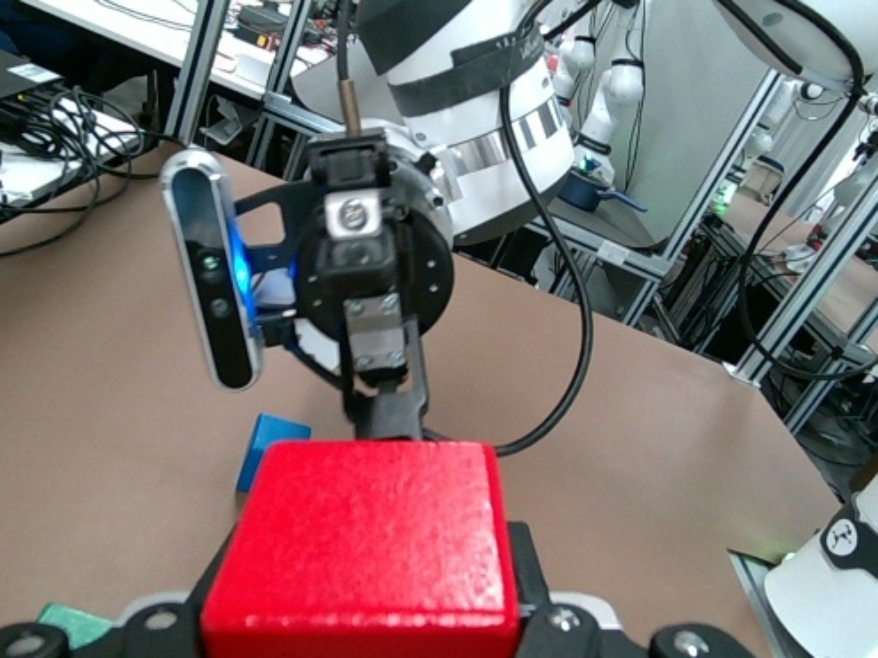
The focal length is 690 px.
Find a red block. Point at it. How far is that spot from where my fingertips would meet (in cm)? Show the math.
Where the fingertips would meet: pixel (380, 558), depth: about 16.4 cm
Red block: pixel (365, 593), depth: about 10.3 cm
Ahead = object depth - fingertip depth = 10.3 - 16.4 = -6.1 cm
Right of the fingertips: about 0.2 cm
Down from the fingertips: about -1.8 cm
Straight-line distance = sqrt(ahead^2 + right^2 + down^2) = sqrt((-6.1)^2 + 0.2^2 + (-1.8)^2) = 6.4 cm
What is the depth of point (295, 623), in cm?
9.9
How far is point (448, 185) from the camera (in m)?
0.43
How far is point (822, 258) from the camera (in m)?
1.33
